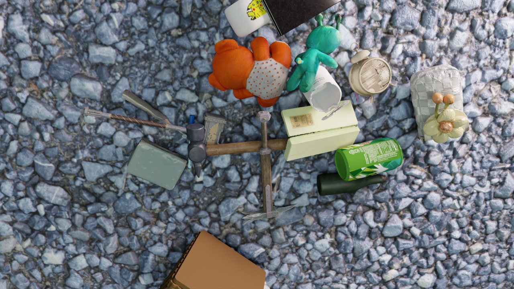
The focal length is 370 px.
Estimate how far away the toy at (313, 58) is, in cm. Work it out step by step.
Edges: (335, 15), (310, 88)
Actual span ≈ 17.0 cm
Apparent span = √((335 − 310)² + (88 − 15)²) = 77 px
Distance = focal length × actual span / apparent span = 370 × 17.0 / 77 = 81.7 cm
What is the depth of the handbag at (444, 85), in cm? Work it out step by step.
Edges: (431, 67), (431, 139)
Actual span ≈ 16.9 cm
Apparent span = 139 − 67 = 72 px
Distance = focal length × actual span / apparent span = 370 × 16.9 / 72 = 86.8 cm
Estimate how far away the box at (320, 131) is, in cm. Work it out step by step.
Edges: (286, 143), (359, 131)
Actual span ≈ 17.6 cm
Apparent span = √((359 − 286)² + (143 − 131)²) = 74 px
Distance = focal length × actual span / apparent span = 370 × 17.6 / 74 = 88.0 cm
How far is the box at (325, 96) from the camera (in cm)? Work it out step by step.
Edges: (319, 66), (347, 104)
Actual span ≈ 10.7 cm
Apparent span = √((347 − 319)² + (104 − 66)²) = 47 px
Distance = focal length × actual span / apparent span = 370 × 10.7 / 47 = 84.2 cm
